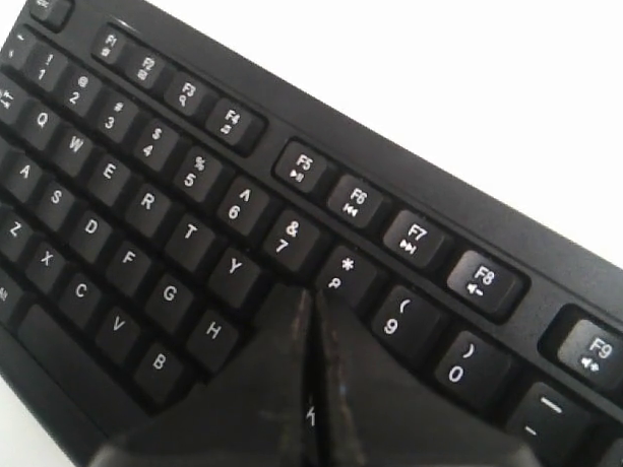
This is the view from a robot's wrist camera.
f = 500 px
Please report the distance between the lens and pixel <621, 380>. 11.4 centimeters
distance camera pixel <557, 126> 14.2 centimeters
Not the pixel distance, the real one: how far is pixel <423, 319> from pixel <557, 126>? 6.8 centimeters
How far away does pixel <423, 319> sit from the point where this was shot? 13.0 centimeters
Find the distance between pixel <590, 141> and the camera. 13.9 centimeters
